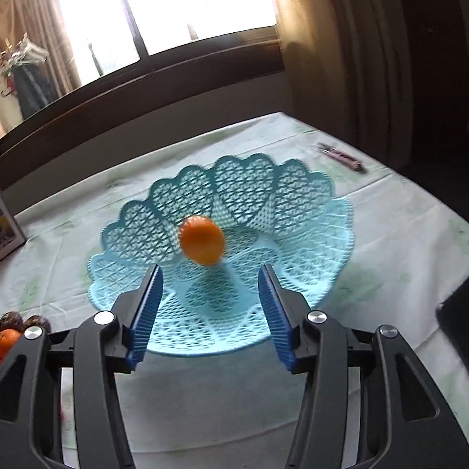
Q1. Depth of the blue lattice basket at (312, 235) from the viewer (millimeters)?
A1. 193 millimeters

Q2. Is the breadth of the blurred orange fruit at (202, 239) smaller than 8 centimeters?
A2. yes

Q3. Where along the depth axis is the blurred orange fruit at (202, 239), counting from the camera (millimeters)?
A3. 212 millimeters

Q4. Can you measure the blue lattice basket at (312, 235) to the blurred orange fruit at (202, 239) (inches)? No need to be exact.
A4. 4 inches

